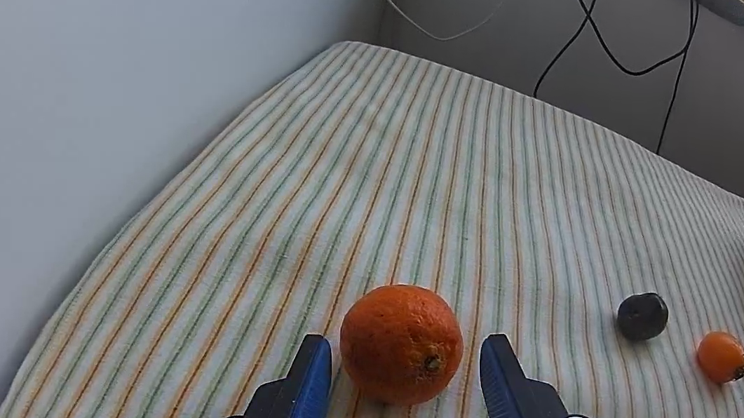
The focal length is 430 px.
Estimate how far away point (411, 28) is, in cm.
52.4
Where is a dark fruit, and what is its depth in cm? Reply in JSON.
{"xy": [642, 315], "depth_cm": 17.7}
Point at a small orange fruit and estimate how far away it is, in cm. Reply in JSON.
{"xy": [400, 337], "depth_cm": 12.0}
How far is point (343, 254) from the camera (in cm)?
17.7
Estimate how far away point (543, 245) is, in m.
0.213
